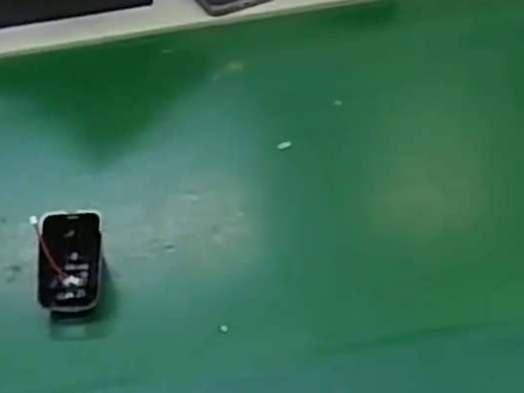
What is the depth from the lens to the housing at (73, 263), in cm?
54.1
